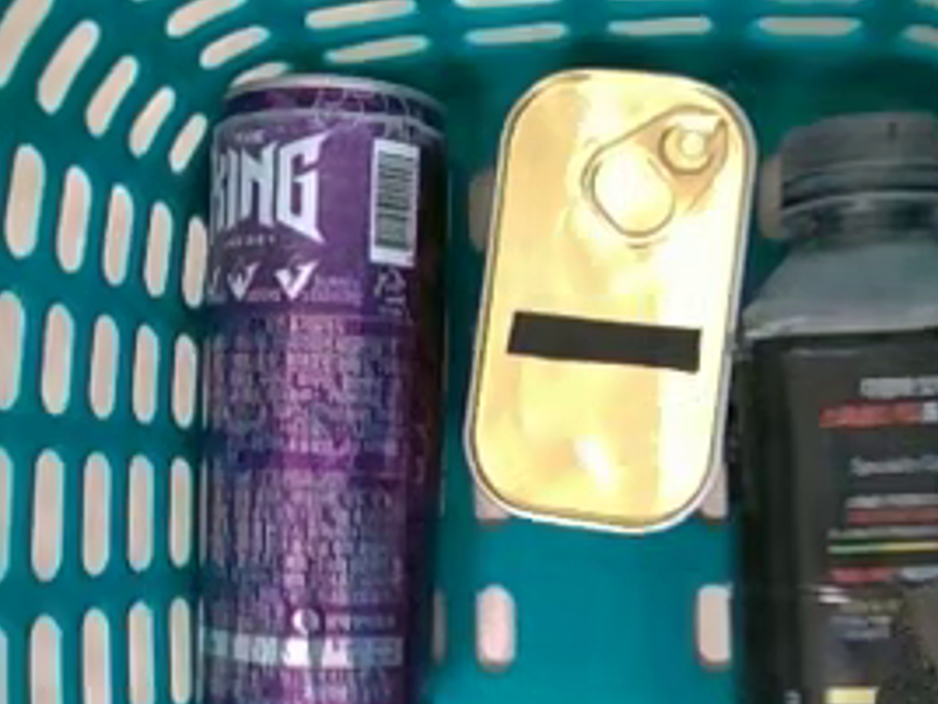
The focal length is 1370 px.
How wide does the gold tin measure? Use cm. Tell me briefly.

My estimate is 5.2cm.

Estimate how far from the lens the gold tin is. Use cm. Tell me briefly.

Somewhere near 29.2cm.

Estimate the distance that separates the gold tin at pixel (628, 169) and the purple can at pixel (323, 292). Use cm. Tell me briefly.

Roughly 7.0cm.

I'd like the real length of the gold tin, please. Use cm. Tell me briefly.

I'd say 9.6cm.

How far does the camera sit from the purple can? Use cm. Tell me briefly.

The depth is 28.9cm.

